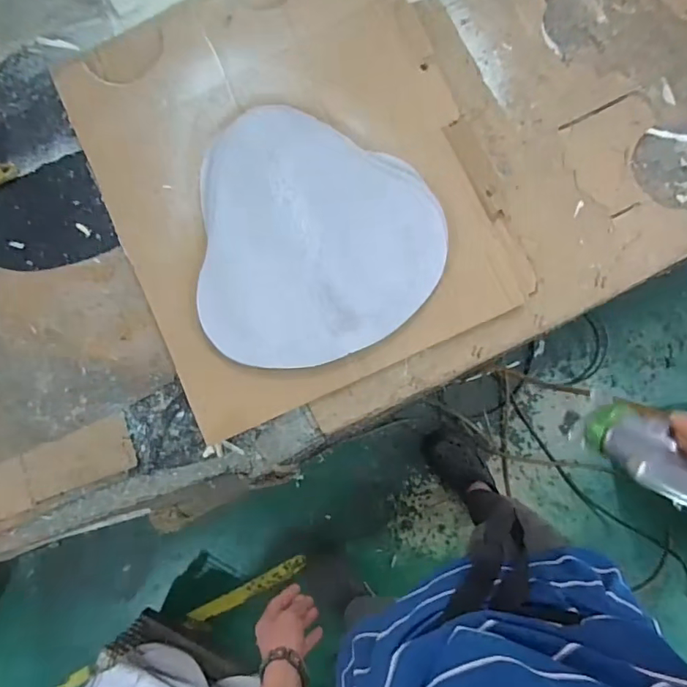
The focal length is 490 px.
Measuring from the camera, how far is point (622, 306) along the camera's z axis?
1.36 meters

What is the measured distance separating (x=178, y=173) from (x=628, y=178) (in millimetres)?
631

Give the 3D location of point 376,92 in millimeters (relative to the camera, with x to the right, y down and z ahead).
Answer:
(45, -355, 704)

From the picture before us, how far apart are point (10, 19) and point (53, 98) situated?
0.480 feet

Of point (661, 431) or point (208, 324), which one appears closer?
point (661, 431)

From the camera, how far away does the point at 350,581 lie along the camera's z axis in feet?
4.36

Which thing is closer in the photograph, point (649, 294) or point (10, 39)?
point (10, 39)

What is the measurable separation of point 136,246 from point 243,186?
0.19 m

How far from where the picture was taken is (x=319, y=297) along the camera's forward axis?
0.66 m

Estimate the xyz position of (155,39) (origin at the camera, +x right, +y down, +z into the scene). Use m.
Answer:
(-0.284, -0.457, 0.734)

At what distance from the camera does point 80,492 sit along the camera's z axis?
0.69 meters

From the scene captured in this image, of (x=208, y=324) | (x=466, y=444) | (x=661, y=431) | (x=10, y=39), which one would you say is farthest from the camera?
(x=466, y=444)

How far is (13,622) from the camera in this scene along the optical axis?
139.2 centimetres

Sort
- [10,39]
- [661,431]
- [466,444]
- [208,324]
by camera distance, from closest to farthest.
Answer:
[661,431], [208,324], [10,39], [466,444]

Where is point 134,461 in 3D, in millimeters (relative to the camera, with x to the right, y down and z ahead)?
(-302, 170, 691)

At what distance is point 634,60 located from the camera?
0.74 metres

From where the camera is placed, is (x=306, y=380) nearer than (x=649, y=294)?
Yes

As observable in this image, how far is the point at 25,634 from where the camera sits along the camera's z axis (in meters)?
1.40

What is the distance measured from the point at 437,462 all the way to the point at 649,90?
94.5 centimetres

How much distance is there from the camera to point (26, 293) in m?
0.70

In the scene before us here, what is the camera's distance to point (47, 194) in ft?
2.35

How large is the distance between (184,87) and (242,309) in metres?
0.35

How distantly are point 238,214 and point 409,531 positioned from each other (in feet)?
3.35
